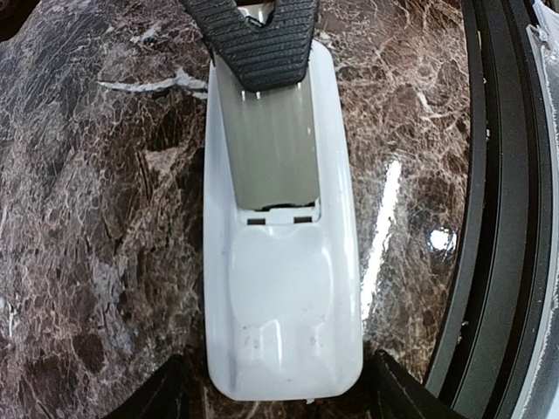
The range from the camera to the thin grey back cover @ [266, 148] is 7.5 centimeters.
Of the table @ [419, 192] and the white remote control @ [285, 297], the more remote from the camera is the table.
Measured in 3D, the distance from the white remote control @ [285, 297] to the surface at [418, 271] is 5.6 centimeters.
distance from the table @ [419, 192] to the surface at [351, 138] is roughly 3.5 centimeters
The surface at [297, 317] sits 7.9 centimeters from the camera.
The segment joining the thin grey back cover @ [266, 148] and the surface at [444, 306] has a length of 8.9 centimeters.
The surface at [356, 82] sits 12.1 centimeters from the camera.
